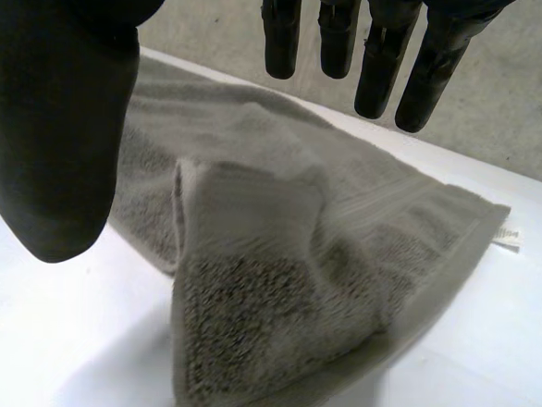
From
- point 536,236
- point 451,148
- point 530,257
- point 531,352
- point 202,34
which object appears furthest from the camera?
point 202,34

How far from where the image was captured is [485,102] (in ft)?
1.979

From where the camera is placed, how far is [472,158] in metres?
0.632

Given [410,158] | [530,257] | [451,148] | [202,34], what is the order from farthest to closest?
[202,34] → [451,148] → [410,158] → [530,257]

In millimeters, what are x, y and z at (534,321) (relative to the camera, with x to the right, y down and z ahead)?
(167, 75, 230)

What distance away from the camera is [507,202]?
0.443 metres

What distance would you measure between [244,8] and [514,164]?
575 mm

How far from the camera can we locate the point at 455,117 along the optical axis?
24.78 inches

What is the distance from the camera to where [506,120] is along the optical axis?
599 millimetres

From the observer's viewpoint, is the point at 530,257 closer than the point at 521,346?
No

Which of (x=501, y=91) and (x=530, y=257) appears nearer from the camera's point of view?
(x=530, y=257)

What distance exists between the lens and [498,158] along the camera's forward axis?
623mm

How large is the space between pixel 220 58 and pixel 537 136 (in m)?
0.608

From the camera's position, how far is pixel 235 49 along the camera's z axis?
75.8 cm

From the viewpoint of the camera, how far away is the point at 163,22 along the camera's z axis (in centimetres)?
81.0

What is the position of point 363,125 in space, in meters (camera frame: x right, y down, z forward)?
(0.168, -0.141, 0.659)

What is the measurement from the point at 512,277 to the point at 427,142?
1.420 feet

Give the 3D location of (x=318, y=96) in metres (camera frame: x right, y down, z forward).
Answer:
(0.094, -0.211, 0.719)

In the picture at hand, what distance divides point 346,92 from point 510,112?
0.897 feet

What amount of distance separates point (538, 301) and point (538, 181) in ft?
1.471

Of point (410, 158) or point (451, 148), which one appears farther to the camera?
point (451, 148)

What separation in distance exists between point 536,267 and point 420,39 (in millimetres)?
456

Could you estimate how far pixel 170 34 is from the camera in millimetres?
812
